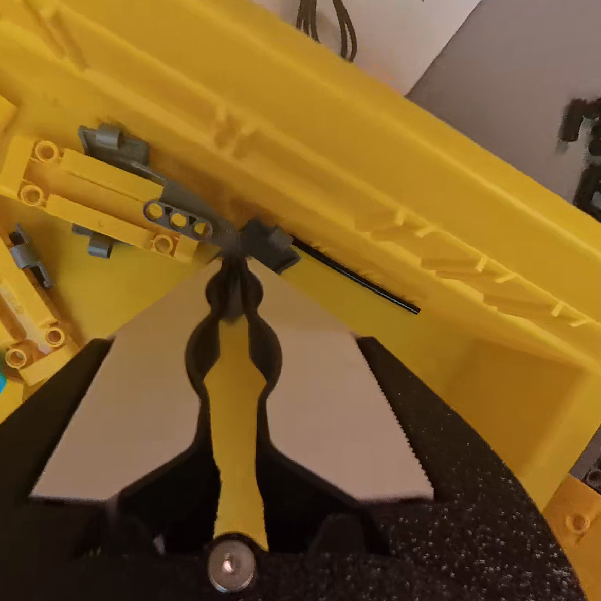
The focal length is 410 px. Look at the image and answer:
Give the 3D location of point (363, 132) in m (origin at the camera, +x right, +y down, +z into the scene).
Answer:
(0.010, -0.029, 0.075)

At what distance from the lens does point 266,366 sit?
104 mm

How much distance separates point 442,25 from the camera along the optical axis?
6.62 inches

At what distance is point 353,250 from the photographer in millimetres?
147

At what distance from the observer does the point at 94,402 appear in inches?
2.94

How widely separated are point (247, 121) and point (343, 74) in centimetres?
2.8

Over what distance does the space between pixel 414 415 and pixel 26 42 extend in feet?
0.422

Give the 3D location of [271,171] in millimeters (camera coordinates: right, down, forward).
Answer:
(-9, -35, 112)

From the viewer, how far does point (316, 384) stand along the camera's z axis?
0.085 meters

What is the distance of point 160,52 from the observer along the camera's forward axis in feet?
0.255

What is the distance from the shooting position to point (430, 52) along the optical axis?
16.9cm

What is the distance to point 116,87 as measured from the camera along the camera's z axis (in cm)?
10.3

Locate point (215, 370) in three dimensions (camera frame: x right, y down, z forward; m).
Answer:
(-0.037, 0.030, 0.169)

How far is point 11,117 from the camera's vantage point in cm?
13.5
